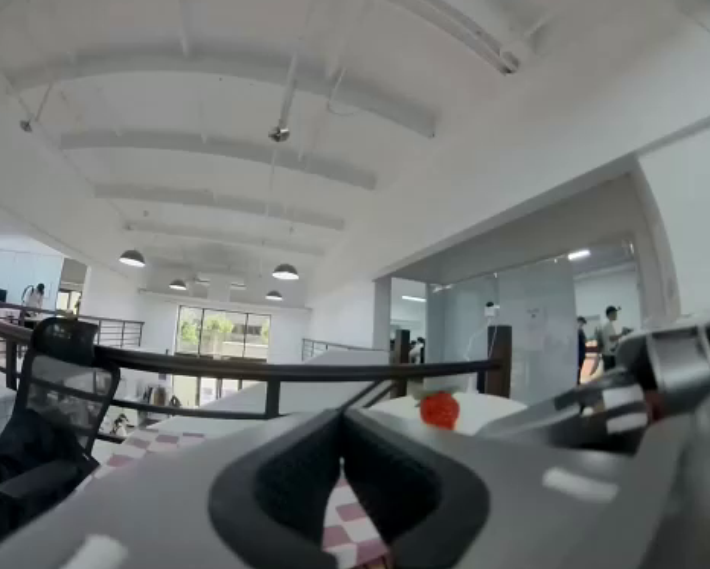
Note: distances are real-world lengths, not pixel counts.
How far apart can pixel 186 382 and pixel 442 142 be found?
7.37 m

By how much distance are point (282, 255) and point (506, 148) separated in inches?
202.82

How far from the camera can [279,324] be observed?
6.04 m

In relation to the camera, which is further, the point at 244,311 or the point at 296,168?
the point at 244,311

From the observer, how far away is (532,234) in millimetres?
2292

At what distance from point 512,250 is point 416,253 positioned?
4.396ft

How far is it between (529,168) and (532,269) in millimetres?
2339

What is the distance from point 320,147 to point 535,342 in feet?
13.95

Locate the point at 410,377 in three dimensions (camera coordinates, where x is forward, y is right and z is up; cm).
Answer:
(120.4, 31.3, -51.0)

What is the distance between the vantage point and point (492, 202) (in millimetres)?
1796

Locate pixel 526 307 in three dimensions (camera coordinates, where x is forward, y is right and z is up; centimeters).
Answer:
(321.9, 270.8, -32.8)

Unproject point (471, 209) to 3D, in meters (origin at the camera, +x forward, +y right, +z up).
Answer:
(2.018, 1.092, 0.701)

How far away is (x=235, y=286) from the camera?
5828mm

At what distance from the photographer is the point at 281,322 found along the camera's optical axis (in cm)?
607.0

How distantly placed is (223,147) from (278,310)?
14.248ft

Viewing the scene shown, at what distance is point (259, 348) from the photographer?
19.038 ft

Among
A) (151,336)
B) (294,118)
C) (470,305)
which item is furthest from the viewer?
(151,336)

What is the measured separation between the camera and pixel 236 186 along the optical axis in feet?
12.01

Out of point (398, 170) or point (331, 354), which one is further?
point (398, 170)

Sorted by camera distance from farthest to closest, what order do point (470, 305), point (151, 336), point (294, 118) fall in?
1. point (151, 336)
2. point (470, 305)
3. point (294, 118)

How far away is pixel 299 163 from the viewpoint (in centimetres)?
320.8

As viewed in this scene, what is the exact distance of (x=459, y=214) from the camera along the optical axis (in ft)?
7.08

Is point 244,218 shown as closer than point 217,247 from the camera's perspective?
Yes
